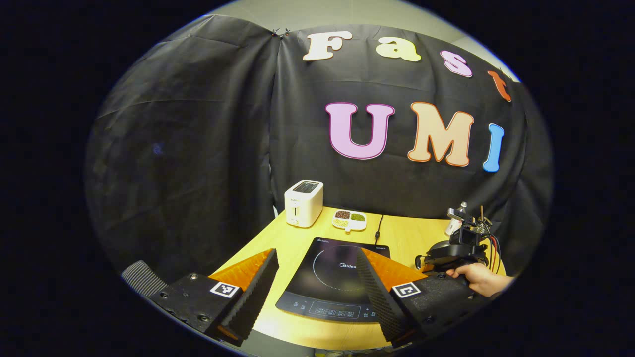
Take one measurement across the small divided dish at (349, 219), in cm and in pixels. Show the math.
Physical size ≈ 15.2 cm
Edge pixels: (332, 219), (366, 223)
Apparent size = √((366 − 332)² + (223 − 219)²) = 34 px
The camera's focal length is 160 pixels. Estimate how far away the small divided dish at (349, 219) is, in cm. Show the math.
Depth = focal length × physical size ÷ apparent size = 160 × 15.2 ÷ 34 = 71.5 cm
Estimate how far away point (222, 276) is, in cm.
7.7
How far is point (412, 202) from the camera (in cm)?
67.0
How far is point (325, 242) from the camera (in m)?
0.490
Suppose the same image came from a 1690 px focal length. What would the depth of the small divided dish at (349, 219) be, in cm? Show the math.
Depth = focal length × physical size ÷ apparent size = 1690 × 15.2 ÷ 34 = 755.5 cm
